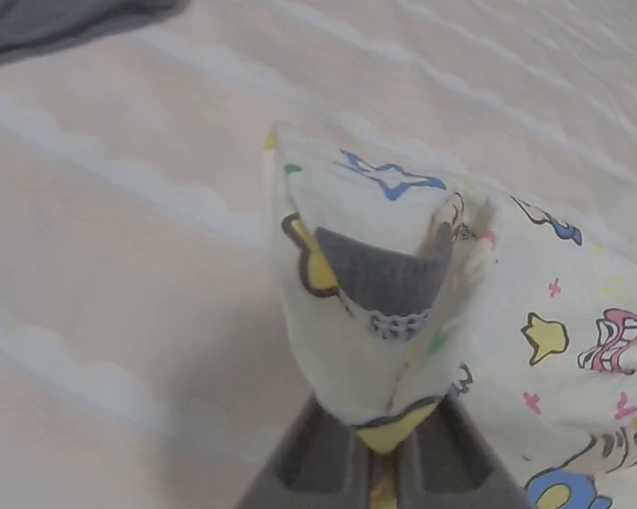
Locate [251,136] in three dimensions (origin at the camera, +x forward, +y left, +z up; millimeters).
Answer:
(177, 33, 55)

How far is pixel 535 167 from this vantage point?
0.727ft

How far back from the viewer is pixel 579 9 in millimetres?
384

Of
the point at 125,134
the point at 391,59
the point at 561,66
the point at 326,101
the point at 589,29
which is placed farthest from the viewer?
the point at 589,29

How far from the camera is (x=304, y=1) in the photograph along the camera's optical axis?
0.733 feet

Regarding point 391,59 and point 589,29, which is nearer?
point 391,59

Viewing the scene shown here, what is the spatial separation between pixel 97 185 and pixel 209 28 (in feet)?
0.371

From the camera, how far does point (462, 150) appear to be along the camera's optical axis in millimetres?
210

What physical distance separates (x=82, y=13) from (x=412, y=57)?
0.679 feet

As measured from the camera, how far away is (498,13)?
29.7 centimetres

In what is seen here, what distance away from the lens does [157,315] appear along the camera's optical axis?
5.56 inches

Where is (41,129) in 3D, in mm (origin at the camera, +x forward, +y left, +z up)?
(149, 128, 48)

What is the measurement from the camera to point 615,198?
0.234 meters

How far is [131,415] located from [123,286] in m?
0.046

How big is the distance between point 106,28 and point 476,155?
22.7 cm

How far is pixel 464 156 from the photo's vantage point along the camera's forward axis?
20.8cm

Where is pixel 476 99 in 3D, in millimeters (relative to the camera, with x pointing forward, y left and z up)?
(231, -109, 104)

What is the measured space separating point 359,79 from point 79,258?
0.568ft

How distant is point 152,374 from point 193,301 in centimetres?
3.1

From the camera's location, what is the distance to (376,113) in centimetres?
20.3

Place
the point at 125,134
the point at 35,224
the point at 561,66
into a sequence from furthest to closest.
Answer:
the point at 561,66 > the point at 125,134 > the point at 35,224

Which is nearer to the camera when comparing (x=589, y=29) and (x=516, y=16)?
(x=516, y=16)

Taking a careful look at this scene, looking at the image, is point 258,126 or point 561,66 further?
point 561,66
